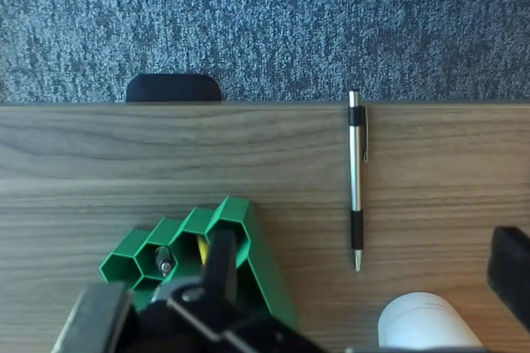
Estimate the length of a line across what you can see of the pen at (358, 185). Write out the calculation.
True size ≈ 12.3 cm
Edges: (357, 91), (360, 268)
Apparent size = sqrt((360 - 357)^2 + (268 - 91)^2) = 177 px
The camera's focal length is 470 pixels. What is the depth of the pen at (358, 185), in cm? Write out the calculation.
Depth = focal length * true size / apparent size = 470 * 12.3 / 177 = 32.7 cm
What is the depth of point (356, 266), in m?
0.33
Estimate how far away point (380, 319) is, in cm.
34.4
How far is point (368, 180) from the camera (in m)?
0.32
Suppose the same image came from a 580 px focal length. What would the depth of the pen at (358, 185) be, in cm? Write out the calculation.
Depth = focal length * true size / apparent size = 580 * 12.3 / 177 = 40.3 cm
